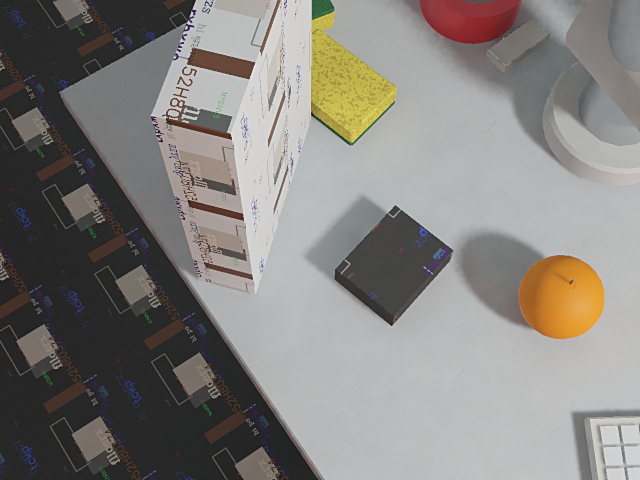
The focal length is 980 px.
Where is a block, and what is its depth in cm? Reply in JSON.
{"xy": [517, 45], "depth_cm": 105.6}
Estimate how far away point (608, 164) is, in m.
0.978
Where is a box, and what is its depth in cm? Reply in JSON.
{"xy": [235, 129], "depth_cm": 67.0}
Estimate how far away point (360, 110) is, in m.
1.004
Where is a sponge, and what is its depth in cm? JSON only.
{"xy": [346, 90], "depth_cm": 101.3}
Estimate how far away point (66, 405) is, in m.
1.611
